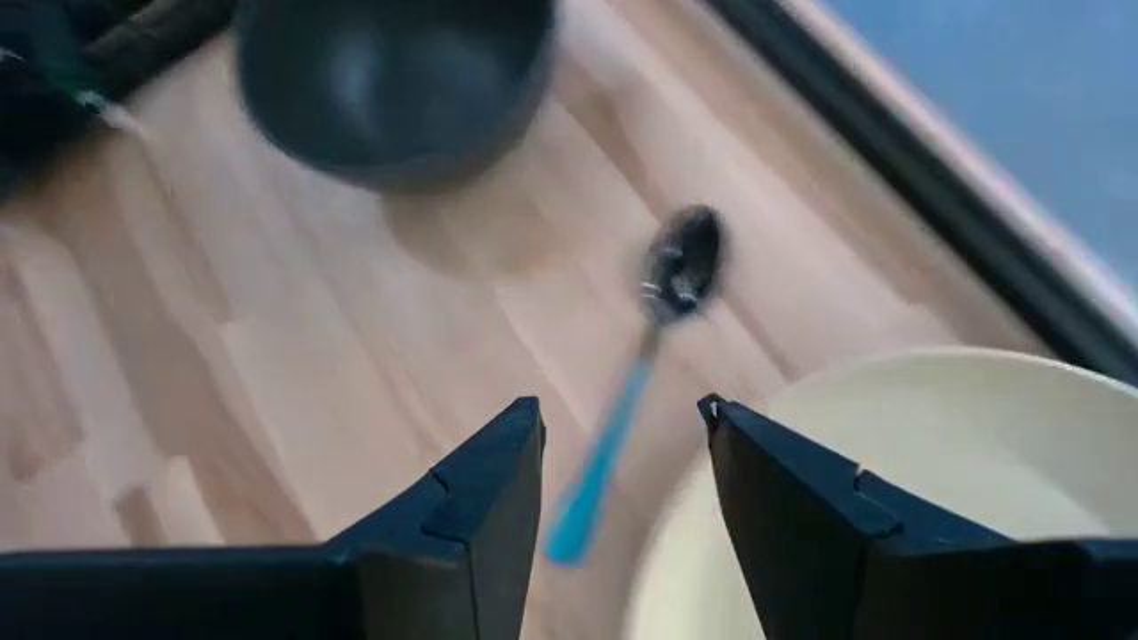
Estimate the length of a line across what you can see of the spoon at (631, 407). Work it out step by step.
Physical span ~ 17.6 cm
Edges: (575, 566), (704, 206)
Span in the image = sqrt((704 - 575)**2 + (566 - 206)**2) = 382 px
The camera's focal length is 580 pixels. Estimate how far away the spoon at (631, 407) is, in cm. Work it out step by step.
Distance from the camera = focal length * physical span / span in the image = 580 * 17.6 / 382 = 26.7 cm
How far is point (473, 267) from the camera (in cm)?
30.1
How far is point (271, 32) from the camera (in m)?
0.271
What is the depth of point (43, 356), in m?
0.326
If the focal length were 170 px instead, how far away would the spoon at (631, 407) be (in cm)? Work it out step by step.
Distance from the camera = focal length * physical span / span in the image = 170 * 17.6 / 382 = 7.8 cm
